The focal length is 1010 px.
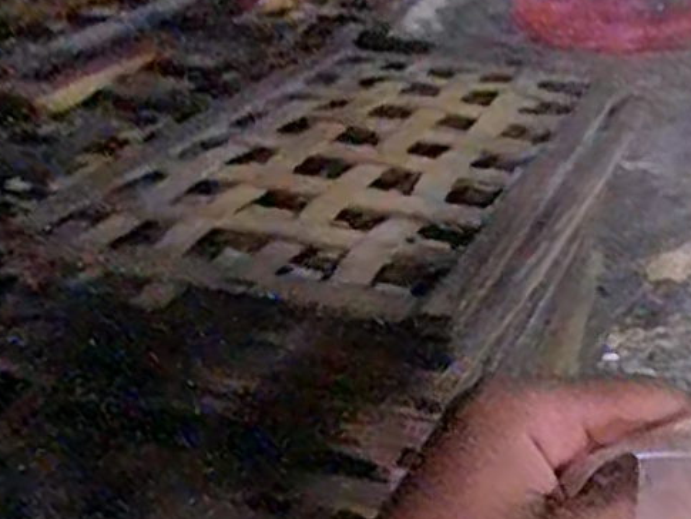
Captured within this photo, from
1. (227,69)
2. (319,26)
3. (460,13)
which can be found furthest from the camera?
(460,13)

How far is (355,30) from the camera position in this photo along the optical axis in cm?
129.7

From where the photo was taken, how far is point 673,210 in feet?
4.413

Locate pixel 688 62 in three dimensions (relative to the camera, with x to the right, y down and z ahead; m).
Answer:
(0.601, -0.346, 1.750)

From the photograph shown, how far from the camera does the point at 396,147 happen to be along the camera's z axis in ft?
2.704

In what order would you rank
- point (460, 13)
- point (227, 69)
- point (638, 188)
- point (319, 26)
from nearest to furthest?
1. point (227, 69)
2. point (319, 26)
3. point (638, 188)
4. point (460, 13)

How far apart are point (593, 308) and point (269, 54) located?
487 millimetres

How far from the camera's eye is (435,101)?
0.890 m

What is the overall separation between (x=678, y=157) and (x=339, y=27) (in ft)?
1.808

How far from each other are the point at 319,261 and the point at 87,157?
355 millimetres

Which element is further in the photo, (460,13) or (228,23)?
(460,13)

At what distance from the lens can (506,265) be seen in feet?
2.113

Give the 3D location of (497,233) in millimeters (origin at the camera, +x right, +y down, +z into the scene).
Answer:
(101, -17, 664)

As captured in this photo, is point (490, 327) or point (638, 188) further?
point (638, 188)

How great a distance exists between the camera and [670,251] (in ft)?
4.058

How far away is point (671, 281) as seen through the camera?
1.168 metres

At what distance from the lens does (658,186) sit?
1387mm

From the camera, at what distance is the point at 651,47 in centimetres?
180.3

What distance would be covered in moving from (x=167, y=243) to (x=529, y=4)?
4.295 feet

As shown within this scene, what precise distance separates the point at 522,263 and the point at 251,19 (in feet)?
1.882

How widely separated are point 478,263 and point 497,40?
43.78 inches

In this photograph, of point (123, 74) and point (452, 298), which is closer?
point (452, 298)

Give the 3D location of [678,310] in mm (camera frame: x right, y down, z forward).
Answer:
(376, 57, 1120)
